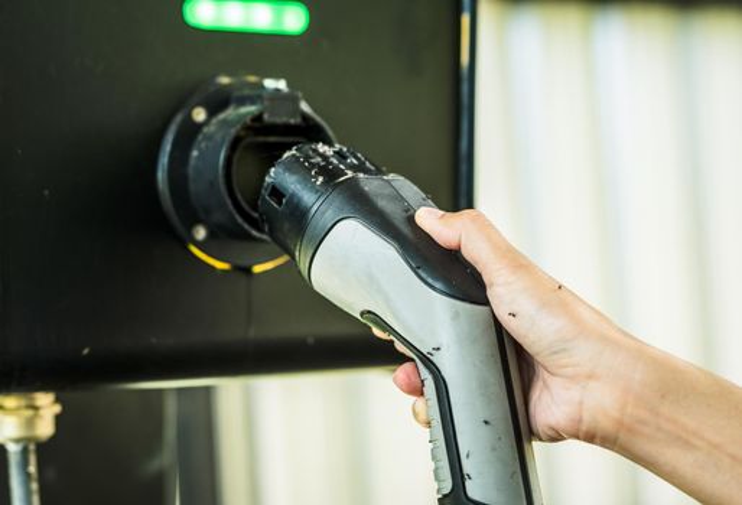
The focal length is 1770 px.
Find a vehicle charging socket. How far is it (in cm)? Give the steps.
Pixel: (230, 165)
Endpoints: (198, 256), (262, 78)
Span in pixels = sqrt((262 - 198)^2 + (256 - 78)^2) = 189 px
Actual span ≈ 10.0 cm
Distance from the camera = focal length * actual span / span in pixels = 1770 * 10.0 / 189 = 93.7 cm
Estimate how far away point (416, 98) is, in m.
1.007
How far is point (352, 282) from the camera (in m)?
0.863
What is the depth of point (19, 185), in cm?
90.0
